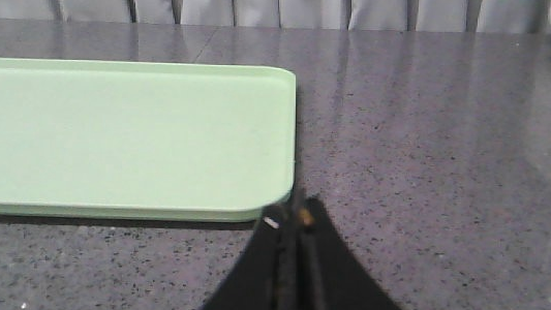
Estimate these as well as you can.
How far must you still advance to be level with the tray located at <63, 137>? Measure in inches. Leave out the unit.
10.0
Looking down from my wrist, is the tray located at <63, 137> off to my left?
Yes.
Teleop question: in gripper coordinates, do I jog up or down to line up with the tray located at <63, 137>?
down
